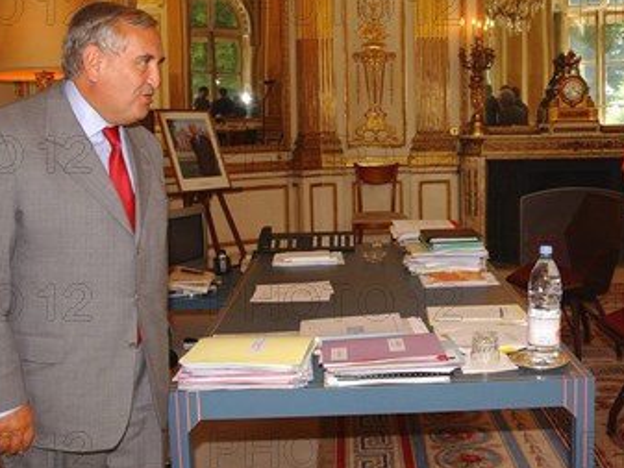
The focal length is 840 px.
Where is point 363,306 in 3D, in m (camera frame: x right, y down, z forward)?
(0.17, 0.24, 2.77)

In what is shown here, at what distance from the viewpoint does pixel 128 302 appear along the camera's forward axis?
2029mm

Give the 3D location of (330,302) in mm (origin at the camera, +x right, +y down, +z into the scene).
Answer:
(65, 231, 2856)

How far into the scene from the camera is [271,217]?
779cm

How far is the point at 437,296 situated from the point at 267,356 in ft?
3.14

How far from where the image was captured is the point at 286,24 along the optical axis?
7719 mm

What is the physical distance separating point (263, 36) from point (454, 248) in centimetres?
507

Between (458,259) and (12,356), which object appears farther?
(458,259)

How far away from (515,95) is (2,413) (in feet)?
21.9

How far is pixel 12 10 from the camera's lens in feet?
13.0

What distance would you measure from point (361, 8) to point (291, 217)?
6.74ft

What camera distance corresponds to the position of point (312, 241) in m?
4.20

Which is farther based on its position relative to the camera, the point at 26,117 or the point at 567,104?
the point at 567,104

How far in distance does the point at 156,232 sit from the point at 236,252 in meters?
5.43

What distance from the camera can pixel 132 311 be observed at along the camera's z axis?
80.4 inches

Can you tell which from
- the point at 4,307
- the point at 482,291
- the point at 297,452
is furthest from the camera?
the point at 297,452

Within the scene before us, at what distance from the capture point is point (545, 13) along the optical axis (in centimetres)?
775

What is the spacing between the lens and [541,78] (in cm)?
784

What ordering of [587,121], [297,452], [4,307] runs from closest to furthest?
[4,307], [297,452], [587,121]

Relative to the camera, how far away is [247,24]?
26.2ft

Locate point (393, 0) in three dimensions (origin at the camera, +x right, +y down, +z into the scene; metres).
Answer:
(0.75, -2.16, 7.65)

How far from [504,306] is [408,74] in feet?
17.8

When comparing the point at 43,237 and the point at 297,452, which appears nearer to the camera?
the point at 43,237
